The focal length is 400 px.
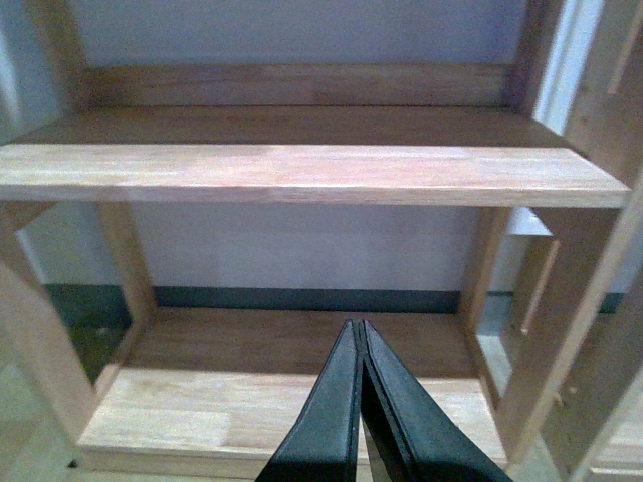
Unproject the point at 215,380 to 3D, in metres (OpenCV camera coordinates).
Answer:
(-0.179, 0.227, 0.672)

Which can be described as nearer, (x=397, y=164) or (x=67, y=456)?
(x=397, y=164)

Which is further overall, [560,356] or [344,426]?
[560,356]

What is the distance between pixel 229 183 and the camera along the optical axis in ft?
1.124

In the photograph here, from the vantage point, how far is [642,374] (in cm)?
43.7

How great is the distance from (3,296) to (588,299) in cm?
60.3

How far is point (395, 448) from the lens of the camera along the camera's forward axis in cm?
6.4

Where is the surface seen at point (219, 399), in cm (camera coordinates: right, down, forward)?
(-16.4, 24.8, 64.2)

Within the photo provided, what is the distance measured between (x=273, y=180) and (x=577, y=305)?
0.320 m

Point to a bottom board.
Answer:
(251, 412)

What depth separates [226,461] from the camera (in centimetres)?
58.6

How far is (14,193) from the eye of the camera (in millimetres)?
359

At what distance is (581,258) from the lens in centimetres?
38.8

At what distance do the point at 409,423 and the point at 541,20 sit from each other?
58.6cm

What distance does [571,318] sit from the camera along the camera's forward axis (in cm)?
40.1

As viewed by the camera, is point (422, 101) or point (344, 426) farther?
point (422, 101)

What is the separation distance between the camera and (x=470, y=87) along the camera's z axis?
0.546 meters

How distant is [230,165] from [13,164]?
0.222m
